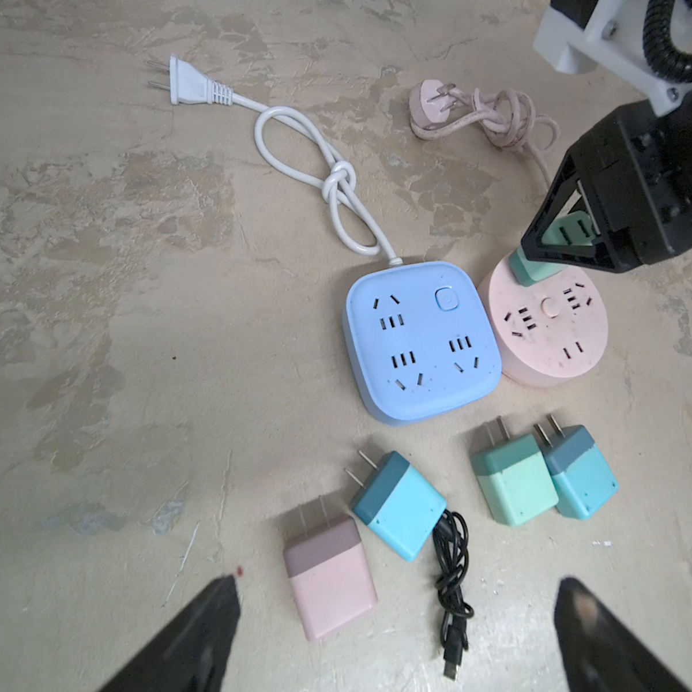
How close are the fingertips to the pink socket at (555, 348), distance-wise, in inches? Reply in plain English.
Around 8.9 in to the pink socket at (555, 348).
Quick one: lateral offset from the jaws to the teal plug at (581, 473), in inches? Reply in plain English.
That's 5.0 in right.
How far is the blue plug at (399, 509) in front of your fingers, counting only the gripper's forward direction, in inches? Reply in plain English.
Estimated 3.8 in.
Move the jaws to point at the pink plug at (330, 575): how far each way, in inches? Reply in plain English.
The offset is 1.3 in left and 4.4 in down.
I'm aiming for the green plug at (513, 485): left or right from here? Reply in plain English.
Right, judging by the image.
Fingertips: closer than 20 in to the square blue socket at (422, 342)? Yes or no?
Yes
